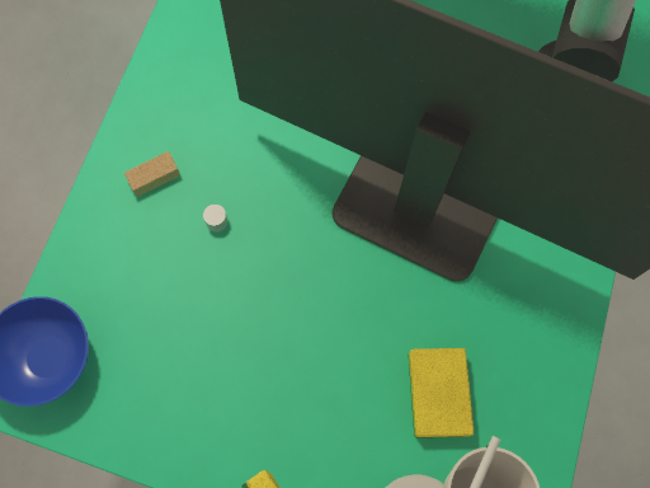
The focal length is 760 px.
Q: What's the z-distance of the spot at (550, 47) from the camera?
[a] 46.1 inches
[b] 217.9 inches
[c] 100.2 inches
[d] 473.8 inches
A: a
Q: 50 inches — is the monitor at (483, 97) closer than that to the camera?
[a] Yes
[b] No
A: a
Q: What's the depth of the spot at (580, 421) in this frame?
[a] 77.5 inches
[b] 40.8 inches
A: b
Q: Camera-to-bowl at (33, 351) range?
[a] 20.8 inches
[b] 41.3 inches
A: b
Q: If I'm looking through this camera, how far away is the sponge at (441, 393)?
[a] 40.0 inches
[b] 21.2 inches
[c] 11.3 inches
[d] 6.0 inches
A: a
